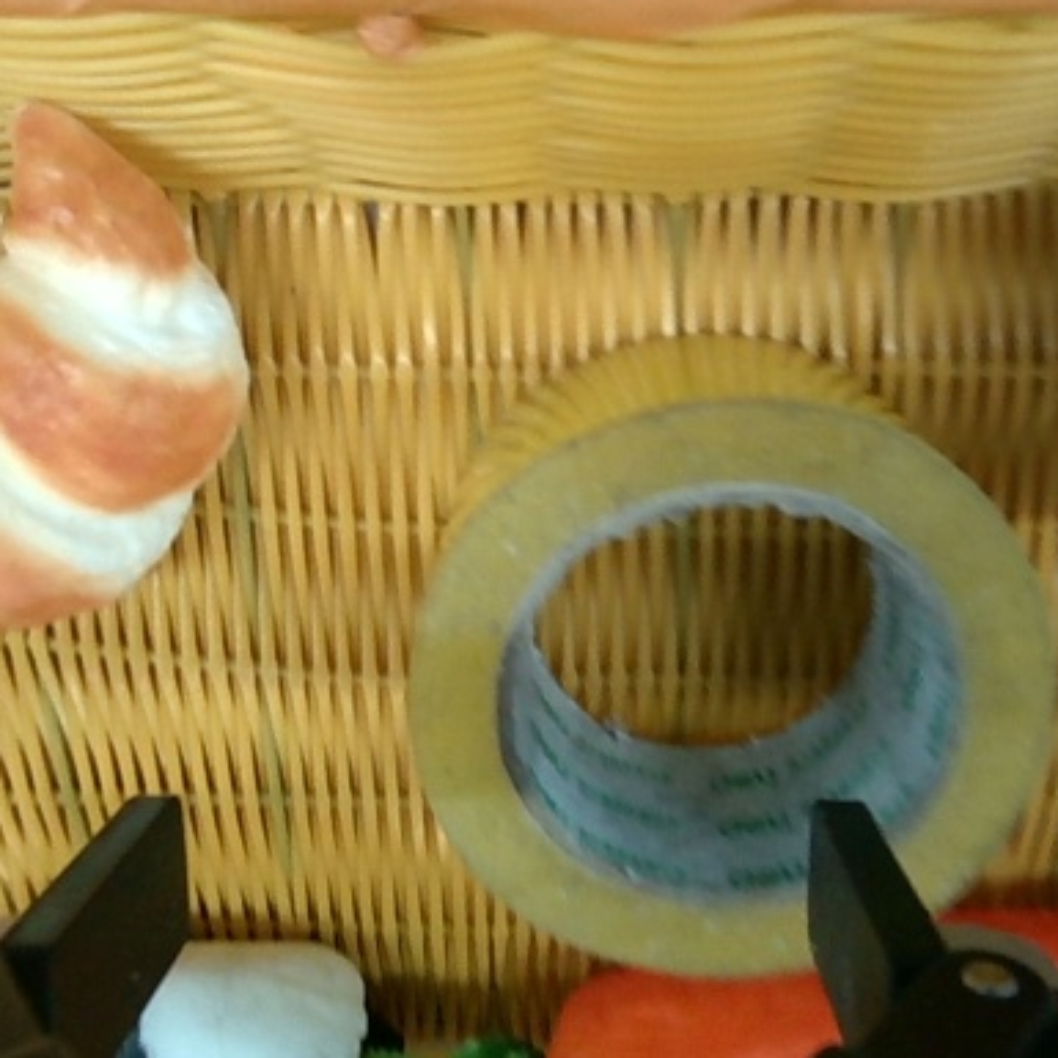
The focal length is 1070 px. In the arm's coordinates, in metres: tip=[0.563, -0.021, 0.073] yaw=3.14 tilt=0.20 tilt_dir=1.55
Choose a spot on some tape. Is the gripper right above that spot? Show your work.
Tape: pixel (655, 853)
Where the gripper would land: (504, 780)
Gap right in the image ≈ 0.028 m
Gap up in the image ≈ -0.025 m
Image right, in the arm's axes = (cos(yaw), sin(yaw)) = (cos(3.14), sin(3.14)) = (-1.000, 0.002)
Image up, in the arm's axes = (-sin(yaw), cos(yaw)) = (-0.002, -1.000)
Move = gap right × image right + gap up × image up = 0.028 × (-1.000, 0.002) + (-0.025) × (-0.002, -1.000) = (-0.028, 0.025) m
New position = tip + move = (0.563, -0.021) + (-0.028, 0.025) = (0.535, 0.004) m
Distance to move = √((-0.028)² + 0.025²) = 0.038 m
Lined up (within 0.02 m)? 0.038 ≥ 0.02, so no
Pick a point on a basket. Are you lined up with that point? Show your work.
Basket: pixel (465, 158)
Where the gripper would land: (504, 780)
Gap right in the image ≈ -0.004 m
Gap up in the image ≈ 0.104 m
Image right, in the arm's axes = (cos(yaw), sin(yaw)) = (cos(3.14), sin(3.14)) = (-1.000, 0.002)
Image up, in the arm's axes = (-sin(yaw), cos(yaw)) = (-0.002, -1.000)
Move = gap right × image right + gap up × image up = -0.004 × (-1.000, 0.002) + 0.104 × (-0.002, -1.000) = (0.004, -0.104) m
New position = tip + move = (0.563, -0.021) + (0.004, -0.104) = (0.567, -0.125) m
Distance to move = √(0.004² + (-0.104)²) = 0.104 m
Lined up (within 0.02 m)? 0.104 ≥ 0.02, so no
